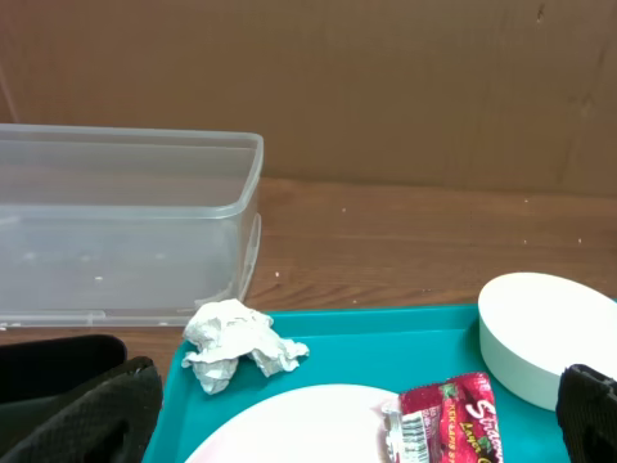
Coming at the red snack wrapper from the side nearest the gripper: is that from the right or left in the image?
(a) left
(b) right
(a) left

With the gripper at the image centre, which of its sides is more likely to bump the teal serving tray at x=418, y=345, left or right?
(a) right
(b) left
(a) right

